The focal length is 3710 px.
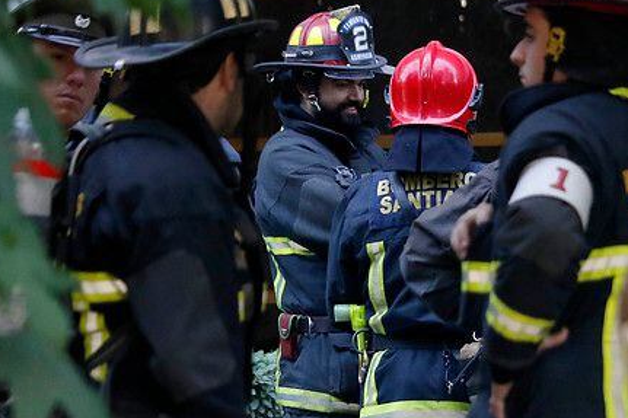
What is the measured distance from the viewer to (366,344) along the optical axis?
12.4 metres

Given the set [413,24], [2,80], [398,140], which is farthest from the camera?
[413,24]

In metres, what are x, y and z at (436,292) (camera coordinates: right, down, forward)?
(0.36, 0.24, 10.81)

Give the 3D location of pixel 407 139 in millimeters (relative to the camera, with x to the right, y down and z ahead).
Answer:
(307, -231, 12241)

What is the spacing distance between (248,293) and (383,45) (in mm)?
16417

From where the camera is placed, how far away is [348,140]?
14.0 meters

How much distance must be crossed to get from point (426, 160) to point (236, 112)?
425cm

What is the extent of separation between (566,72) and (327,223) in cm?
494

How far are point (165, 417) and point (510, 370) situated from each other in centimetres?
78

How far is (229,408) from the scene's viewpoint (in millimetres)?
7059

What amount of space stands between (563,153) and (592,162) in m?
0.06

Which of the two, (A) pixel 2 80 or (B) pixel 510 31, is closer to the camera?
(A) pixel 2 80

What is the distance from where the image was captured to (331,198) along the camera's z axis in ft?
42.9

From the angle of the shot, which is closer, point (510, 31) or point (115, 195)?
point (115, 195)

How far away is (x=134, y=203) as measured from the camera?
282 inches

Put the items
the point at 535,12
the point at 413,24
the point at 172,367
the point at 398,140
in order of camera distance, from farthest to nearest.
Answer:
the point at 413,24, the point at 398,140, the point at 535,12, the point at 172,367

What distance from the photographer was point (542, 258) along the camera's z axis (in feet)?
24.3

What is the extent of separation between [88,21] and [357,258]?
205 centimetres

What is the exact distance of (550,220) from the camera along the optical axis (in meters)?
7.42

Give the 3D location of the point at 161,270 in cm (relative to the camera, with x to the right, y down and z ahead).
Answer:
(-29, 12, 706)

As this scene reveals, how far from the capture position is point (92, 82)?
10.8 meters

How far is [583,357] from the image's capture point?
762 cm

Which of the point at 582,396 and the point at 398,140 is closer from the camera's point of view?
the point at 582,396
